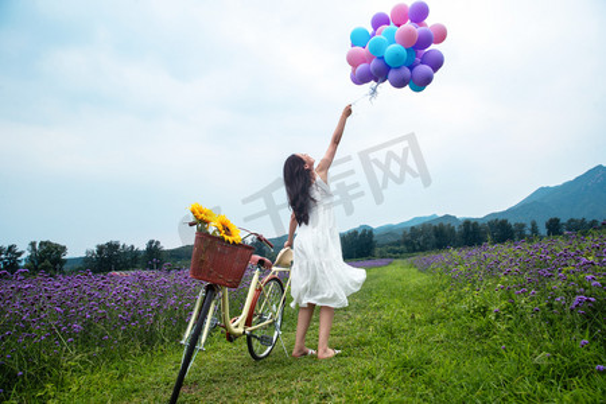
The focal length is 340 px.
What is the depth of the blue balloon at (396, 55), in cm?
365.8
